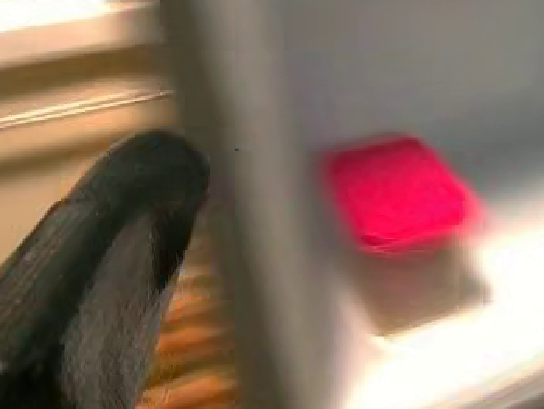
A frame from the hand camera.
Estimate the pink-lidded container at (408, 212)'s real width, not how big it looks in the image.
Close to 2.5 inches.

